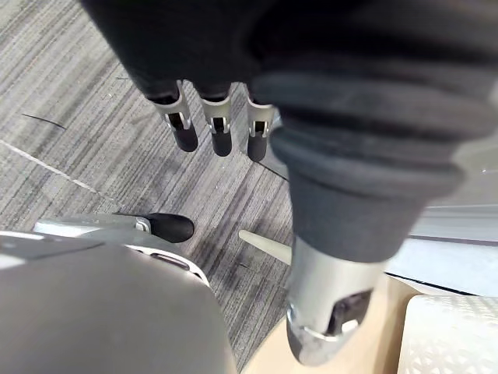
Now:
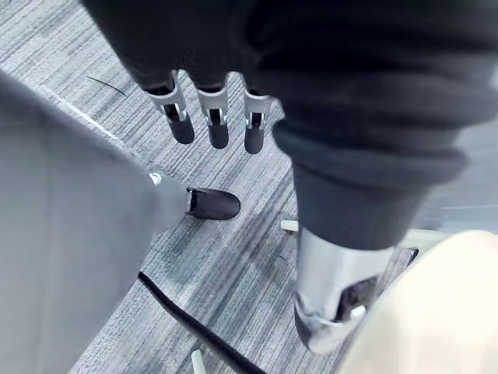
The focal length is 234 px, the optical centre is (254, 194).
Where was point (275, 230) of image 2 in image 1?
[233, 240]
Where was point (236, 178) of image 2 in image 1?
[189, 195]
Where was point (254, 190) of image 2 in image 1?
[209, 204]
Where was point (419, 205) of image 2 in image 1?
on the gripper
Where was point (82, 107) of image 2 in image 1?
[21, 146]
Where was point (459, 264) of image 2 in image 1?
hidden
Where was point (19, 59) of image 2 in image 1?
out of view
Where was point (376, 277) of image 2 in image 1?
on the gripper
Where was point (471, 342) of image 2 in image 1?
out of view
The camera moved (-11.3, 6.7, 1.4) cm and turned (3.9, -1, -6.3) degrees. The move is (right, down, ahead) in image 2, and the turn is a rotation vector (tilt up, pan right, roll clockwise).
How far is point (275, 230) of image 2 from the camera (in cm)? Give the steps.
Same point in image 1: (233, 240)
Lens distortion: small
With the camera's turn undone = (233, 240) rotated by (-3.9, 1, 6.3) degrees = (231, 254)
Shift in x = 231 − 275 = -44 px
Pixels from centre = 231 − 254 = -23 px
Depth = (focal length × move right − pixels from centre × move ahead) / shift = (234 × (-11.3) − (-23) × 1.4) / (-44) = (-2644.2 − (-32.2)) / (-44) = -2612 / (-44) = 59.4 cm
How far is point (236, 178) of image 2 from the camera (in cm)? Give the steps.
Same point in image 1: (189, 195)
Lens distortion: small
With the camera's turn undone = (189, 195) rotated by (-3.9, 1, 6.3) degrees = (193, 204)
Shift in x = 193 − 236 = -43 px
Pixels from centre = 193 − 254 = -61 px
Depth = (focal length × move right − pixels from centre × move ahead) / shift = (234 × (-11.3) − (-61) × 1.4) / (-43) = (-2644.2 − (-85.4)) / (-43) = -2558.8 / (-43) = 59.5 cm
